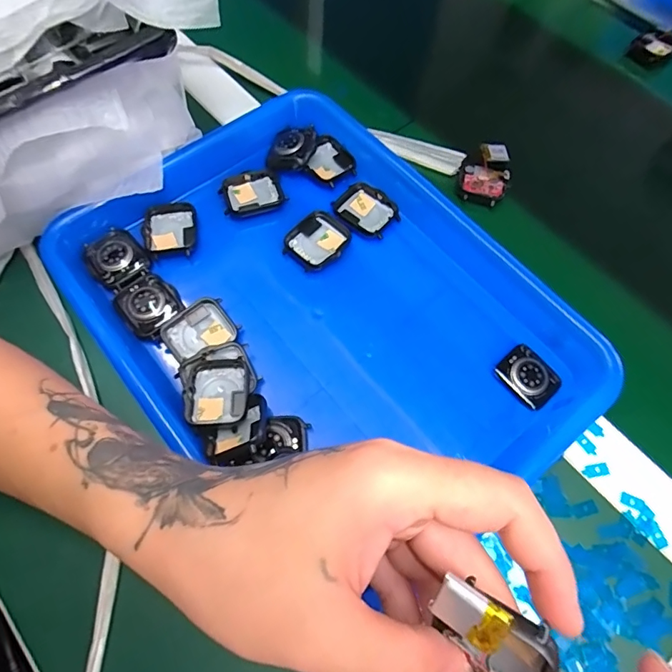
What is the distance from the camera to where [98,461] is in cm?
17.0

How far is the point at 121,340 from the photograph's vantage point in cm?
31.2

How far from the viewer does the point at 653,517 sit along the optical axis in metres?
0.28

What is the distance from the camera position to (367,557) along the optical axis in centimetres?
14.5

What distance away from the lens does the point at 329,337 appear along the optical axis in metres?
0.32

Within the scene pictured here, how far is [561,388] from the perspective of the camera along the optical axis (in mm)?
304

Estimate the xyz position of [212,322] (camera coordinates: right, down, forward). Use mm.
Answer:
(-84, -9, 318)

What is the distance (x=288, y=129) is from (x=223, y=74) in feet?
0.39

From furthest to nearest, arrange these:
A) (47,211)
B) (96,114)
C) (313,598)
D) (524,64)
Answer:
1. (524,64)
2. (47,211)
3. (96,114)
4. (313,598)

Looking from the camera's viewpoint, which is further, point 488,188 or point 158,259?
point 488,188

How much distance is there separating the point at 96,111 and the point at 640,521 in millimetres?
408

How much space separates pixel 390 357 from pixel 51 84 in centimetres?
25.9

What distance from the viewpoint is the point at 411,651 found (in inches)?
5.70

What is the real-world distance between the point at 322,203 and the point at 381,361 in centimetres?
13.2

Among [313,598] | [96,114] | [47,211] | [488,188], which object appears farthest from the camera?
[488,188]

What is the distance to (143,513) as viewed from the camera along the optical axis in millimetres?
156

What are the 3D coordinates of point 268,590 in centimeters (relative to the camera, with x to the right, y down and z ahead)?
(-2.0, 7.5, 13.7)

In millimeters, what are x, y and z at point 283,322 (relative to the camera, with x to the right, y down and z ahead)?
(-37, -9, 326)

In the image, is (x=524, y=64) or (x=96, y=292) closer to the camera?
(x=96, y=292)

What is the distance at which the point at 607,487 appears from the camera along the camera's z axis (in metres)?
0.29

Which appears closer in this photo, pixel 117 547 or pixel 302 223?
pixel 117 547

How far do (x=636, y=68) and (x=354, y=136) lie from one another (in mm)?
325

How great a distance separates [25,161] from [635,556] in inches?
17.42
